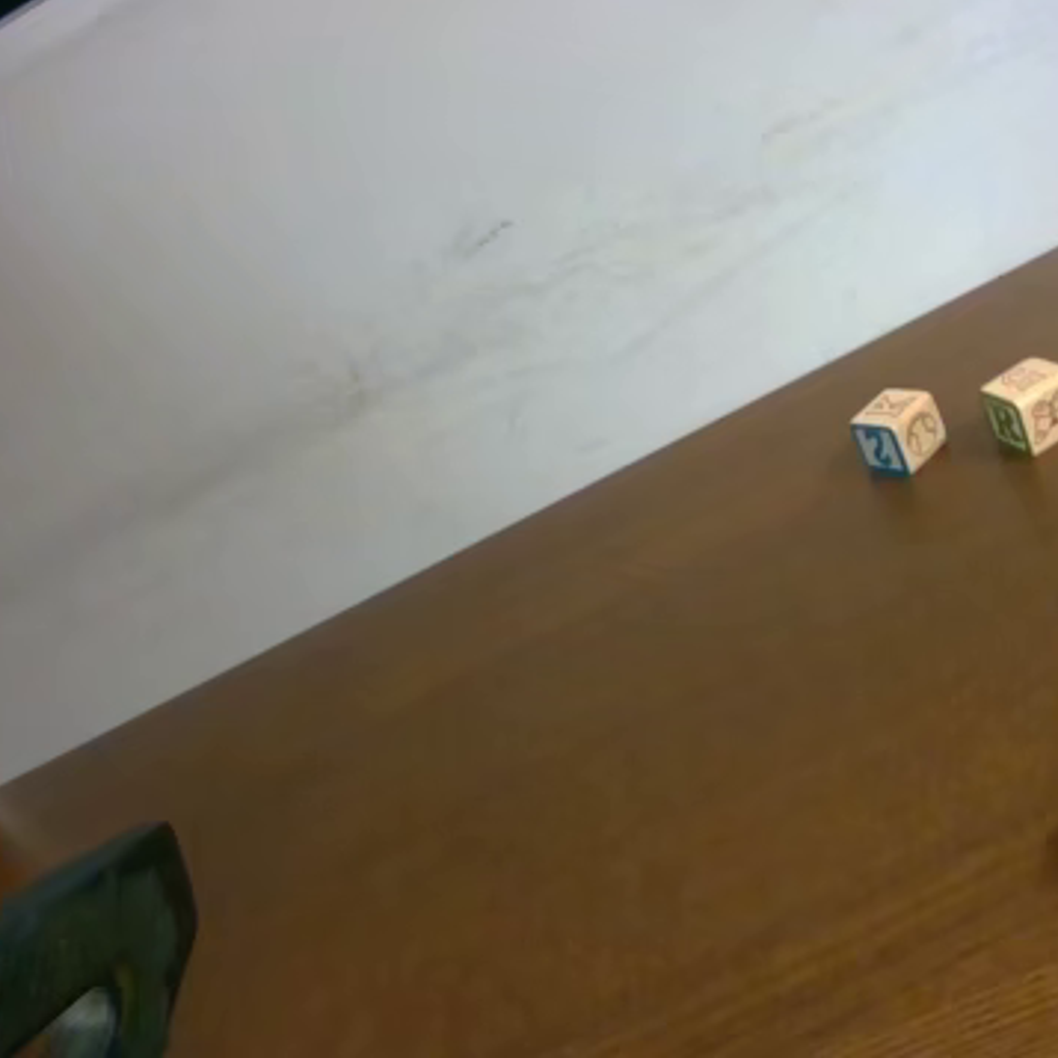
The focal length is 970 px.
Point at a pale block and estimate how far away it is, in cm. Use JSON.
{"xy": [1032, 395], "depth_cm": 42.4}
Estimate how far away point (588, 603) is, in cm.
51.2
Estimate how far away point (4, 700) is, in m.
0.662
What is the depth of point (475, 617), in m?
0.560
